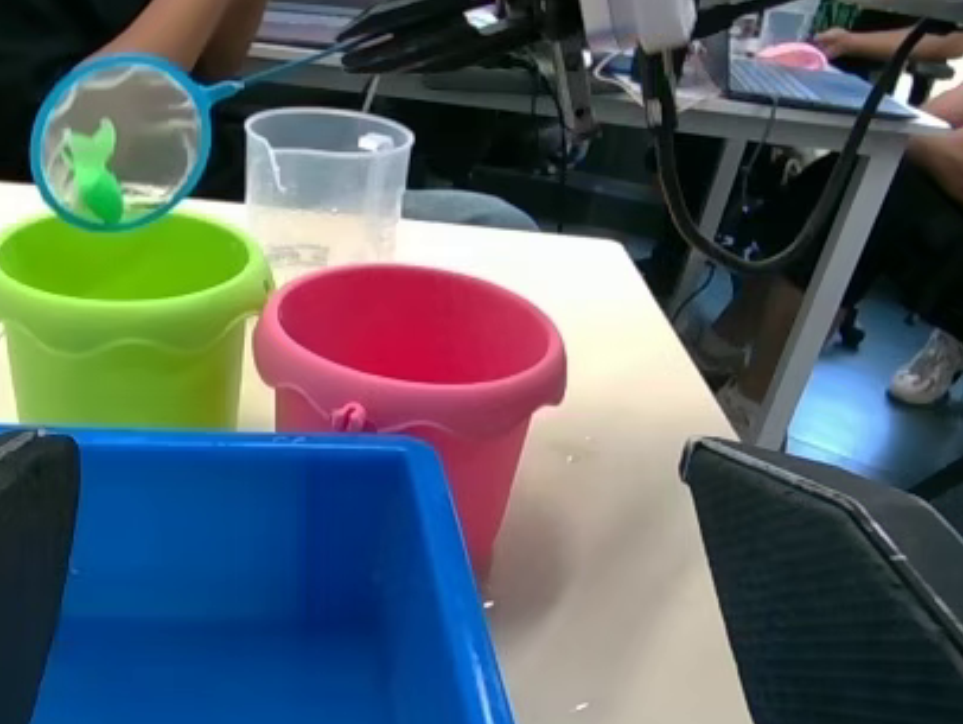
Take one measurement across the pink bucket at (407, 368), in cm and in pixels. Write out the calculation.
Actual size: about 10.7 cm
Edge pixels: (289, 284), (521, 449)
Size in the image = sqrt((521 - 289)^2 + (449 - 284)^2) = 285 px
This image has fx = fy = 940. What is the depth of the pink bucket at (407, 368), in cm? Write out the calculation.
Distance = focal length * actual size / size in the image = 940 * 10.7 / 285 = 35.3 cm
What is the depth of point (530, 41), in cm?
34.9
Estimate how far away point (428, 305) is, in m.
0.374
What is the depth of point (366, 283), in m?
0.371
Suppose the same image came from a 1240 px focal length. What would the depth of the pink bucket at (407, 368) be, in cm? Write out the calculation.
Distance = focal length * actual size / size in the image = 1240 * 10.7 / 285 = 46.6 cm
